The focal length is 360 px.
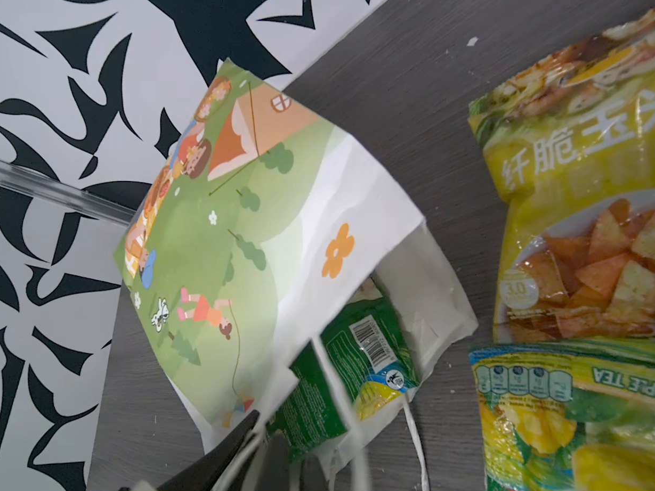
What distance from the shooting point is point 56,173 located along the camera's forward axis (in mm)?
677

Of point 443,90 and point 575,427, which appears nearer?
point 575,427

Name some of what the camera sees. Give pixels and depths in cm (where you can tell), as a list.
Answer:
- white cord handle (418, 443)
- yellow chip packet (649, 166): 14.7 cm

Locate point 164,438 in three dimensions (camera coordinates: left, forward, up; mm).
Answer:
(209, 436, -232)

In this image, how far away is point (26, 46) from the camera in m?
0.447

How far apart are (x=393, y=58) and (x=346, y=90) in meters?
0.054

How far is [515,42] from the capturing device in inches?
10.12

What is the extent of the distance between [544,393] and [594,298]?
0.152ft

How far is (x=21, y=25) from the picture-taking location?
0.424 meters

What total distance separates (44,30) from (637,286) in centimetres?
60.5

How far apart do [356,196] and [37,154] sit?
0.714 metres

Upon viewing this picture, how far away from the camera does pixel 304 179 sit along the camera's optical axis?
0.189m

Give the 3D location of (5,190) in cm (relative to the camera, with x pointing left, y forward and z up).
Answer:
(61.2, 65.7, 9.8)

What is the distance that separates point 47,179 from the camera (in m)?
0.689

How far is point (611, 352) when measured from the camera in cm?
15.7

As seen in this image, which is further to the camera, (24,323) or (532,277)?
(24,323)

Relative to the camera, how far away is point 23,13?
41.3cm
